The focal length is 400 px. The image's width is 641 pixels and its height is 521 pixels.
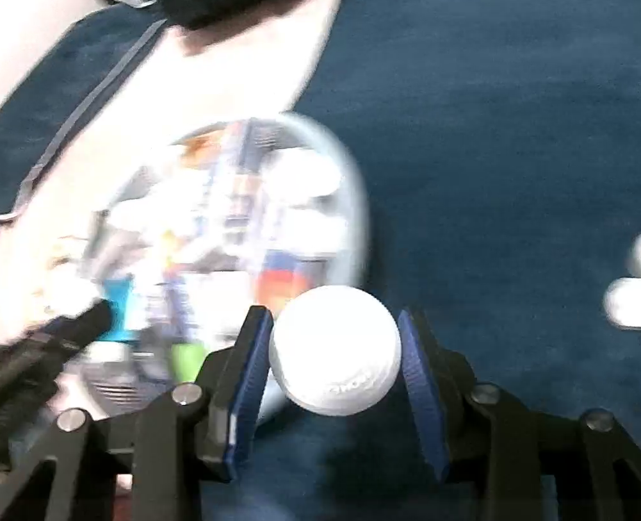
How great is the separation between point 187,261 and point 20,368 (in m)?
0.114

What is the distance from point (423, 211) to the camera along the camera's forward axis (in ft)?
0.826

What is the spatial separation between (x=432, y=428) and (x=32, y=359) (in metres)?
0.195

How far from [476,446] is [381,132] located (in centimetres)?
26.4

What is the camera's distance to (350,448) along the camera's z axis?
202 mm

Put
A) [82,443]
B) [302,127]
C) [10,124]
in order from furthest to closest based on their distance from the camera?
[10,124] > [302,127] > [82,443]

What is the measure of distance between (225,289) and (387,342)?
0.109 metres

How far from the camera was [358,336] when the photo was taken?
11.3cm

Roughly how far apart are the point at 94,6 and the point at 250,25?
56.9cm

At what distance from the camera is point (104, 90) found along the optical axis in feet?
1.778

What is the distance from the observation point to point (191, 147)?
27.6 centimetres

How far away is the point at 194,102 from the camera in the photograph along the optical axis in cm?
40.8

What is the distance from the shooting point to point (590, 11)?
262 mm

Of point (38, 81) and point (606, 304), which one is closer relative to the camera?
point (606, 304)

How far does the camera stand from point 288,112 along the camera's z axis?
338mm

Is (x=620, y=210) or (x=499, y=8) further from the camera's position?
(x=499, y=8)

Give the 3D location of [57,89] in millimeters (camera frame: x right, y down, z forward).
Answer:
(-497, -311, 565)

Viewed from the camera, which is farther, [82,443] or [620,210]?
[620,210]

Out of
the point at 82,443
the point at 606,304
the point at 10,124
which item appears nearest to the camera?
the point at 82,443

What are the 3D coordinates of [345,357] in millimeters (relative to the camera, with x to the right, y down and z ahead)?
(7, 28, 110)

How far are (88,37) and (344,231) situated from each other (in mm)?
762

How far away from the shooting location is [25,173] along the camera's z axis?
499mm

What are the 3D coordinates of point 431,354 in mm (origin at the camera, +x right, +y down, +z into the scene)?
(28, 24, 95)
